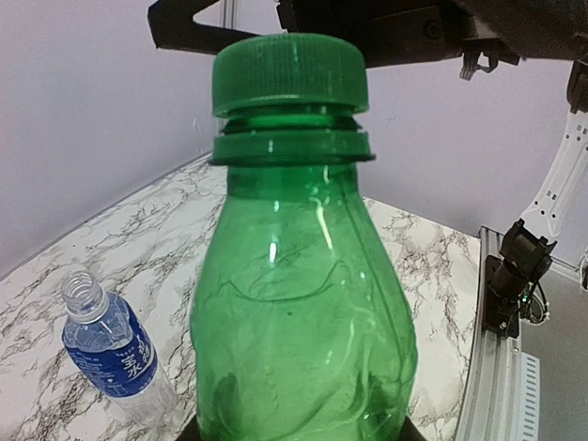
[request] how far pixel (346, 161) from pixel (197, 178)
1. 267 mm
2. 429 mm
3. 166 mm
4. 690 mm
[reply] 4
[request] The blue-label bottle near (108, 345) vs the green cap near (288, 76): is the first one farther from the camera?
1. No
2. Yes
[reply] 2
[request] Pixel (197, 178) or pixel (534, 115), farther from camera?
1. pixel (534, 115)
2. pixel (197, 178)
[reply] 2
[request] Find the distance between pixel (441, 288) and the camera.
1. 478 mm
2. 279 mm
[reply] 1
[request] How distant is pixel (73, 390) from the blue-label bottle near (108, 345)?
1. 120 mm
2. 211 mm
[reply] 2
[request] Which is the more faraway one, pixel (346, 161) or pixel (73, 390)?
1. pixel (73, 390)
2. pixel (346, 161)
[reply] 1
[request] At what distance from the camera does pixel (323, 376) appear?
1. 28 mm
2. 53 mm
[reply] 2
